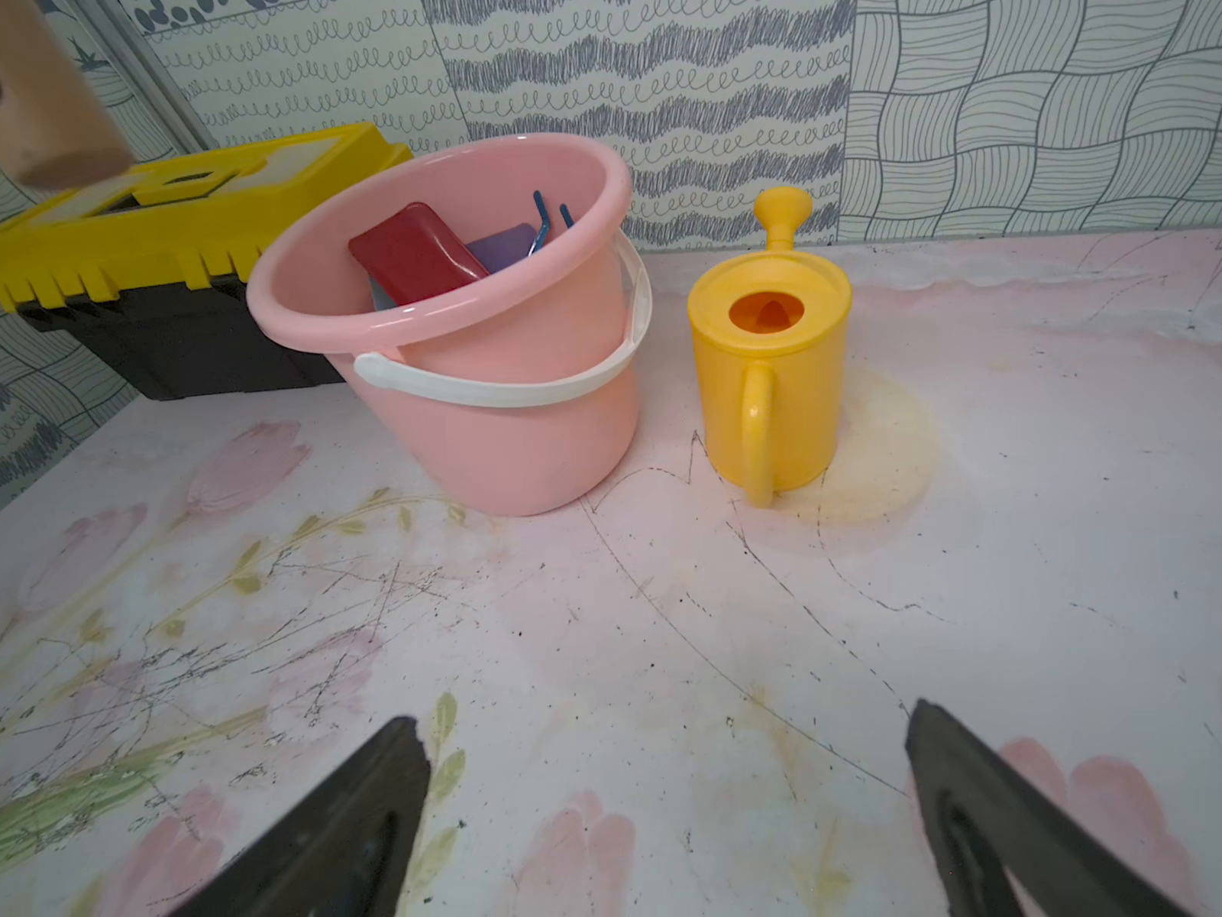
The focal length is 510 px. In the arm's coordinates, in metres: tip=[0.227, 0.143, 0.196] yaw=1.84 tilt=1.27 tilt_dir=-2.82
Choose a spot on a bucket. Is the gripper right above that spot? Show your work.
Bucket: pixel (492, 371)
Going straight down, the gripper lands at: (730, 897)
Offset right in the image ≈ -0.095 m
Offset up in the image ≈ 0.178 m
Image right, in the arm's axes = (cos(yaw), sin(yaw)) = (cos(1.84), sin(1.84)) = (-0.266, 0.964)
Image up, in the arm's axes = (-sin(yaw), cos(yaw)) = (-0.964, -0.266)
Move = offset right × image right + offset up × image up = -0.095 × (-0.266, 0.964) + 0.178 × (-0.964, -0.266) = (-0.146, -0.139) m
New position = tip + move = (0.227, 0.143) + (-0.146, -0.139) = (0.081, 0.004) m
Length of the move = √((-0.146)² + (-0.139)²) = 0.202 m
Lined up (within 0.02 m)? 0.202 ≥ 0.02, so no
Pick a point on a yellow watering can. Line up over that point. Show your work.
Yellow watering can: pixel (771, 303)
Going straight down, the gripper lands at: (730, 897)
Offset right in the image ≈ 0.053 m
Offset up in the image ≈ 0.242 m
Image right, in the arm's axes = (cos(yaw), sin(yaw)) = (cos(1.84), sin(1.84)) = (-0.266, 0.964)
Image up, in the arm's axes = (-sin(yaw), cos(yaw)) = (-0.964, -0.266)
Move = offset right × image right + offset up × image up = 0.053 × (-0.266, 0.964) + 0.242 × (-0.964, -0.266) = (-0.247, -0.013) m
New position = tip + move = (0.227, 0.143) + (-0.247, -0.013) = (-0.020, 0.130) m
Length of the move = √((-0.247)² + (-0.013)²) = 0.247 m
Lined up already (within 0.02 m)? 0.247 ≥ 0.02, so no
